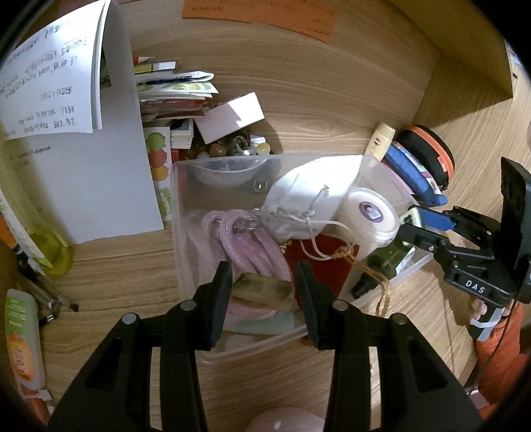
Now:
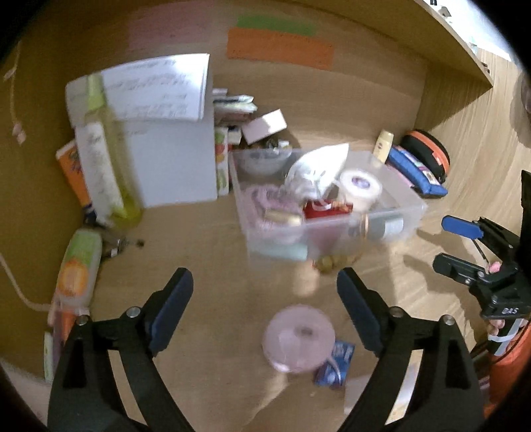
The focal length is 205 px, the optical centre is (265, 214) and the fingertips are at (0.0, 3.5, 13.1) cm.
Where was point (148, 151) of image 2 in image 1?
[60, 175]
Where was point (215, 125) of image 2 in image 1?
[147, 125]
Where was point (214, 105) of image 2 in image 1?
[149, 89]
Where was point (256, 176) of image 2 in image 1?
[219, 188]
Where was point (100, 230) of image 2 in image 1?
[32, 282]
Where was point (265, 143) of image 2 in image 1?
[231, 141]
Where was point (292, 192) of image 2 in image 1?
[271, 230]
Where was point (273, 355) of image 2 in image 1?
out of view
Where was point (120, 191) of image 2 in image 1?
[34, 239]
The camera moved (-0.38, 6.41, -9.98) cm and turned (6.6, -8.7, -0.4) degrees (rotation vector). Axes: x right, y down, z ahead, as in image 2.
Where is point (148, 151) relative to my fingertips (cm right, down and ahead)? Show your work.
In image 1: (60, 175)
Lens distortion: significant, but it mostly cancels in the depth
Without the rotation = (60, 175) rotated by (-6.6, 8.7, 0.4) degrees = (117, 201)
Shift in y = 201 - 151 = 50 px
Pixels from centre = 201 - 214 = -13 px
Depth = (focal length × move down - pixels from centre × move ahead) / shift = (205 × 6.41 - (-13) × (-9.98)) / 50 = (1314.05 - 129.74) / 50 = 1184.31 / 50 = 23.7 cm
Right of the camera ≈ -16.2 cm
Down from the camera ≈ -8.6 cm
Offset = (right, down, depth) - fingertips = (-16.2, -8.6, 23.7) - (0.0, 3.5, 13.1) = (-16.2, -12.1, 10.6) cm
Between the fingers? no
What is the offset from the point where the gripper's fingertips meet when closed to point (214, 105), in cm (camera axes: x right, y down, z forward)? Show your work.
In image 1: (149, 89)
Lens distortion: too large to triangulate
Depth ≈ 24.9 cm
Right of the camera ≈ -7.1 cm
Down from the camera ≈ -15.3 cm
Offset = (right, down, depth) - fingertips = (-7.1, -15.3, 24.9) - (0.0, 3.5, 13.1) = (-7.1, -18.8, 11.8) cm
Between the fingers? no
